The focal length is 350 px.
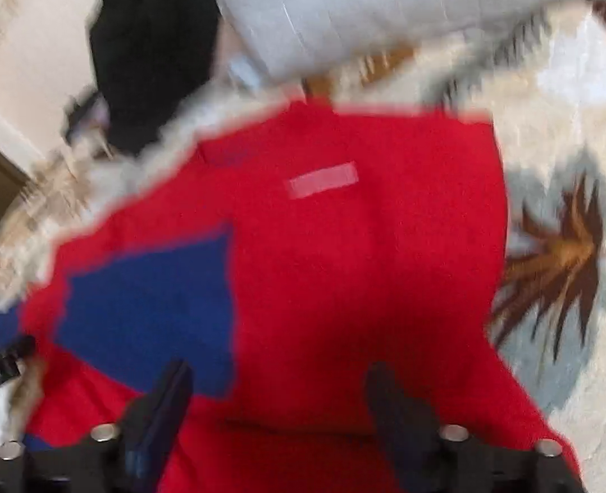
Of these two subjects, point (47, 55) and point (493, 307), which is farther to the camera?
point (47, 55)

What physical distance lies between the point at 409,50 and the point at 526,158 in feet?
0.551

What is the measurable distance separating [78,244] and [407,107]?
0.370 metres

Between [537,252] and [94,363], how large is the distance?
0.305 meters

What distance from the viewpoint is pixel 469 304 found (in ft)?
0.441

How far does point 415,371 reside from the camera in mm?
131

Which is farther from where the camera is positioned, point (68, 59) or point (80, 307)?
point (68, 59)

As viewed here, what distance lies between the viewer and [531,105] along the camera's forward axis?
0.611ft

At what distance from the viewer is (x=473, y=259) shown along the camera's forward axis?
0.140 metres

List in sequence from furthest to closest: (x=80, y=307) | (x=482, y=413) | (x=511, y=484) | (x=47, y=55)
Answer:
(x=47, y=55)
(x=80, y=307)
(x=482, y=413)
(x=511, y=484)

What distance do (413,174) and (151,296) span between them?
0.191m

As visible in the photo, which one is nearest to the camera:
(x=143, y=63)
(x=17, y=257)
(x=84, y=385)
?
(x=84, y=385)

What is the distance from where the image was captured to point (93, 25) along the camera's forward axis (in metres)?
0.528

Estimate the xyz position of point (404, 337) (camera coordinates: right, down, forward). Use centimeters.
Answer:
(4.4, 3.9, 14.2)

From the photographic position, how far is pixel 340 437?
13.0cm

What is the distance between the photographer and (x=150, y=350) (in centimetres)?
20.0

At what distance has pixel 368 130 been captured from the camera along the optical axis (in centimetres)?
22.6

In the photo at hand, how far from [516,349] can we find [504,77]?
7.96 inches

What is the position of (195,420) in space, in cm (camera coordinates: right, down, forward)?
(-5.7, 9.3, 16.2)

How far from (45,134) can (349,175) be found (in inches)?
50.33

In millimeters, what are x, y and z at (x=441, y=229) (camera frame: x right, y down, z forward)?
(65, -9, 154)

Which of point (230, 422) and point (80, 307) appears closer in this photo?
point (230, 422)

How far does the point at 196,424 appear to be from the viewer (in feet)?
0.528
